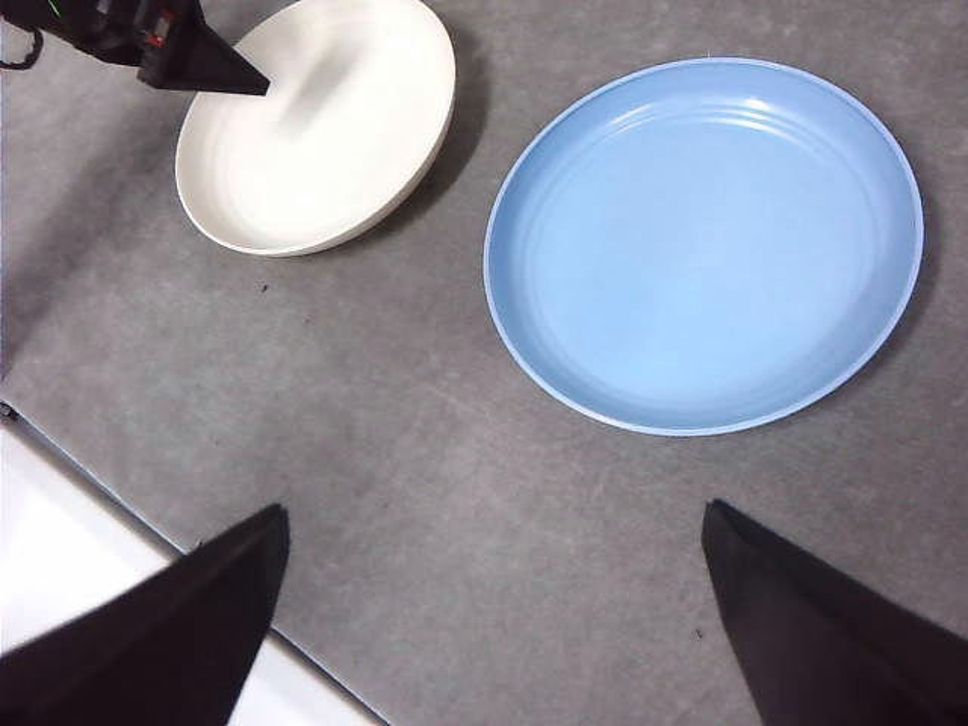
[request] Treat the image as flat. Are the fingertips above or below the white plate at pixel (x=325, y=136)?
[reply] below
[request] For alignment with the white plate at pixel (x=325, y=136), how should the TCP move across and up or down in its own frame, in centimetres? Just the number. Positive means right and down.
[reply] (-11.0, -4.7)
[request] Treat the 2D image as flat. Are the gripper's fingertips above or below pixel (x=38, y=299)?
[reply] below
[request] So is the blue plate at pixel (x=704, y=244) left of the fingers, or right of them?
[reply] right
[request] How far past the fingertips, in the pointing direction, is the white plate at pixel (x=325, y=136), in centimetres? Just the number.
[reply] 36.0
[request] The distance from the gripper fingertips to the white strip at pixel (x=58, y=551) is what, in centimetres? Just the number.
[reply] 39.4
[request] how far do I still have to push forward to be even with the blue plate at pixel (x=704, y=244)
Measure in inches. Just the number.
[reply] 9.2
